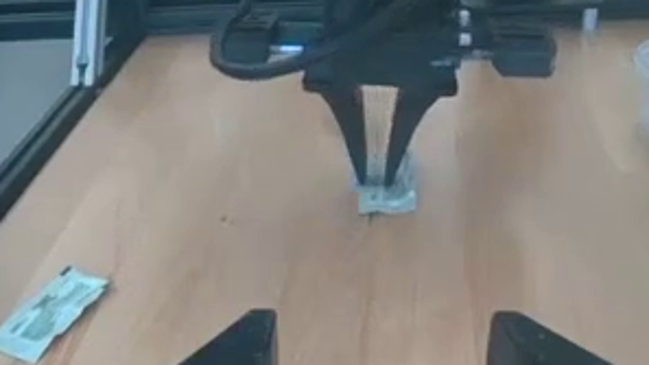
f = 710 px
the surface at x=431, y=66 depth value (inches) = 13.2
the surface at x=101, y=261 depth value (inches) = 15.5
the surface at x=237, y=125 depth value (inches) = 20.5
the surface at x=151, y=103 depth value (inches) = 22.3
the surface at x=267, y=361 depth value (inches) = 3.5
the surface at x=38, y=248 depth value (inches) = 16.2
